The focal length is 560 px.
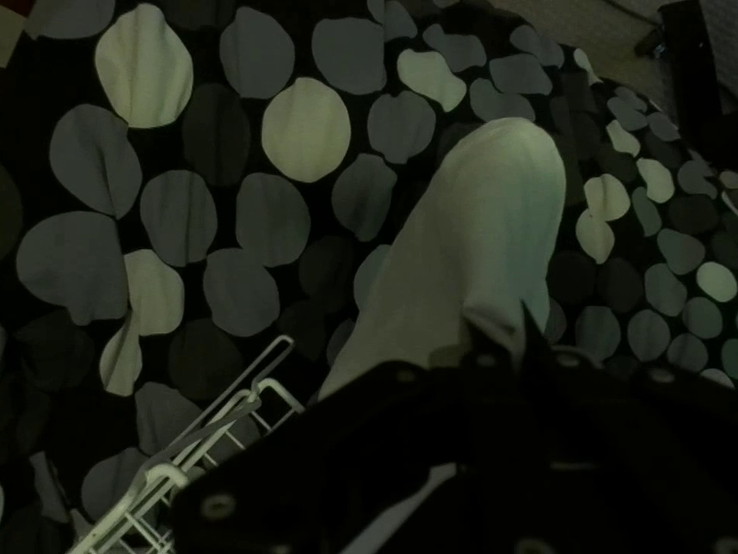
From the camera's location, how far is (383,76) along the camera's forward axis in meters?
0.583

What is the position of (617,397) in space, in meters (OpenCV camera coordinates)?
(0.050, 0.024, 0.111)

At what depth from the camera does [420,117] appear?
0.576m

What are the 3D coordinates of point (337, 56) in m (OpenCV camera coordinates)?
(-0.031, -0.225, 0.579)

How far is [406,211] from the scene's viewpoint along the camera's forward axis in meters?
0.563

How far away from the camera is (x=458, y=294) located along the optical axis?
0.165 metres

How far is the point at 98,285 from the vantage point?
0.585m

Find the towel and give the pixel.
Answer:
(500, 208)

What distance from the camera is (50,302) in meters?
0.571

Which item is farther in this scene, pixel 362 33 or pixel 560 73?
pixel 560 73

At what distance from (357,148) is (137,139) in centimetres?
21.9

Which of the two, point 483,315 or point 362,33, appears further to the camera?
point 362,33

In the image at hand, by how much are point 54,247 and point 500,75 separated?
0.506 m

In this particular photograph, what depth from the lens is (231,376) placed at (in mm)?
628

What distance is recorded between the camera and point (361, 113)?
1.871 feet

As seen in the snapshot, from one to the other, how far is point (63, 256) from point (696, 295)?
63.9 centimetres

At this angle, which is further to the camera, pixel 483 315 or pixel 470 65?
pixel 470 65

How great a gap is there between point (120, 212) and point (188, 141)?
10.0cm
